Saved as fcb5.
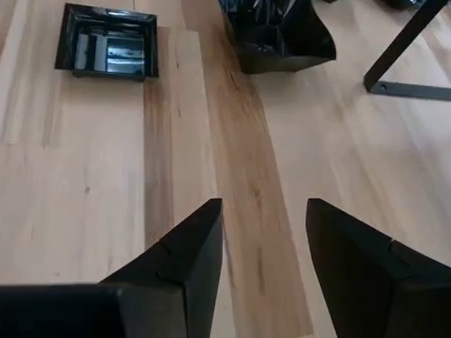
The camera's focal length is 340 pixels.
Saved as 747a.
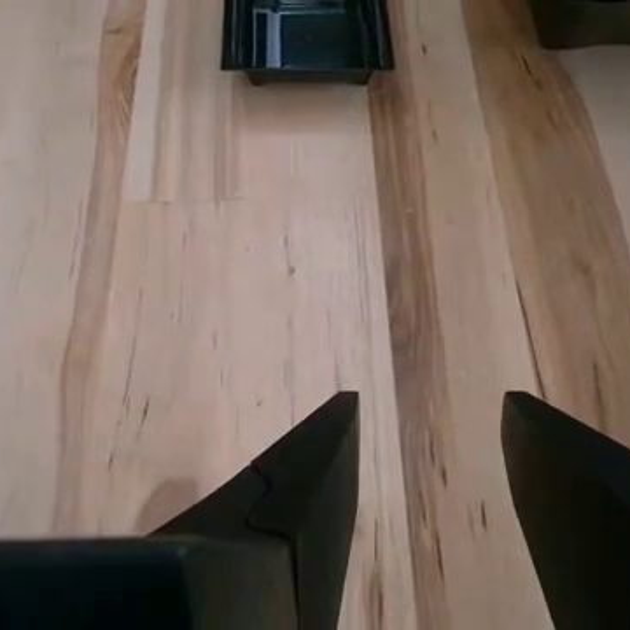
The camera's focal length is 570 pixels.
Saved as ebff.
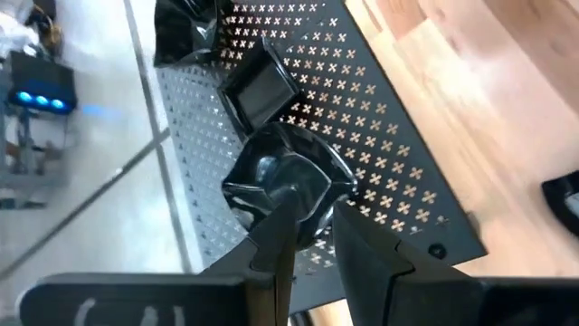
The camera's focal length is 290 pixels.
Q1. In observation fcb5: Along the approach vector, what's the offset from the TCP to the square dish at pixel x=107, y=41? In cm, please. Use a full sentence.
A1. Counting only the direction the gripper points, the square dish at pixel x=107, y=41 is ahead of the jaw tips by 14.7 cm.

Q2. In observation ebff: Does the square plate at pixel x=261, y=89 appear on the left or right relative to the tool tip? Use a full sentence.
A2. In the photo, the square plate at pixel x=261, y=89 is found to the left of the gripper.

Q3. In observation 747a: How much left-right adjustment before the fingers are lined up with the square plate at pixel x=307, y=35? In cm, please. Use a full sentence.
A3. The left/right displacement of the square plate at pixel x=307, y=35 relative to the tool tip is 4.2 cm to the left.

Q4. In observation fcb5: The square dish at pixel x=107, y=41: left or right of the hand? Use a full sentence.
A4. The side of the gripper that the square dish at pixel x=107, y=41 is on is the left.

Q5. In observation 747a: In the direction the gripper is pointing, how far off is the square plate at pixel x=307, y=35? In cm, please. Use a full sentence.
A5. The gripper's remaining advance to be level with the square plate at pixel x=307, y=35 is 15.0 cm.

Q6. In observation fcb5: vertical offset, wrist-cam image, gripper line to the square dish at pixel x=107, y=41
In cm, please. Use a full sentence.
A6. To bring the jaws onto the square dish at pixel x=107, y=41 vertically in the wrist view, the gripper should travel 4.8 cm up.

